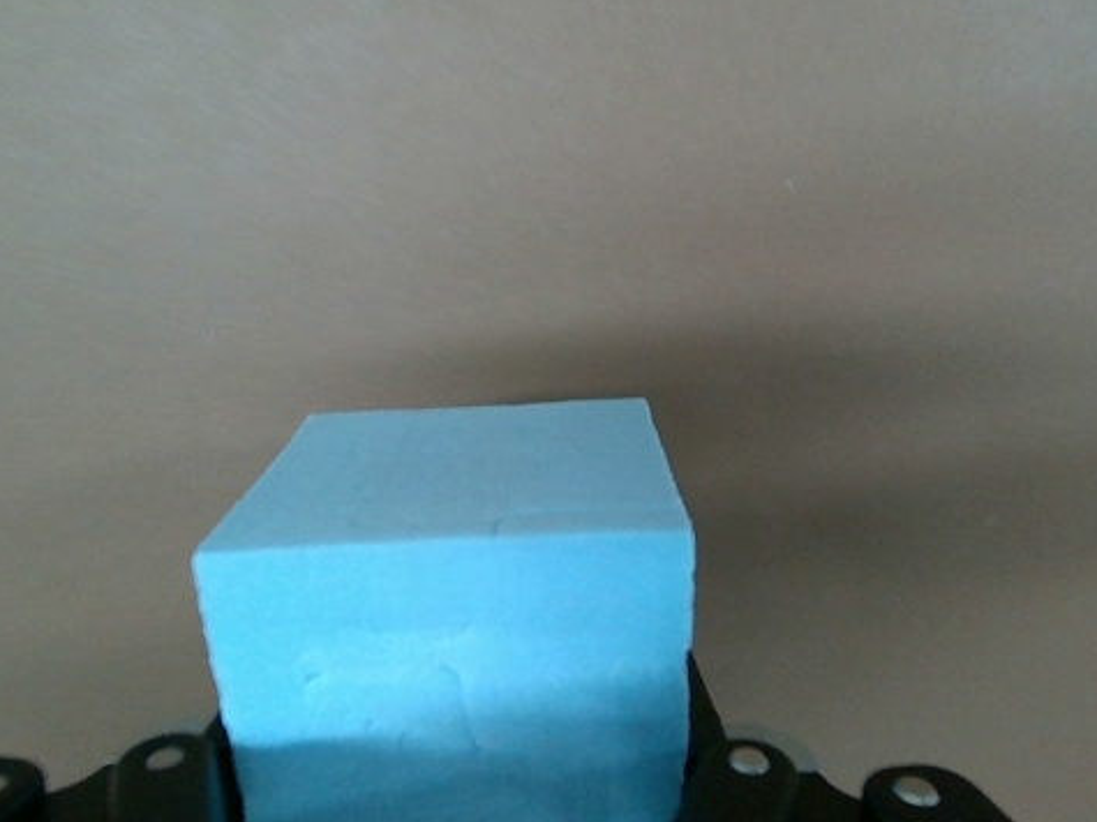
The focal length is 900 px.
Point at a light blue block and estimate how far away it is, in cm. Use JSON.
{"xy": [446, 594], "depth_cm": 11.4}
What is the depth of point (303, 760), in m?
0.118
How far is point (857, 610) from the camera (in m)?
0.252
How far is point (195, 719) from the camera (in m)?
0.247
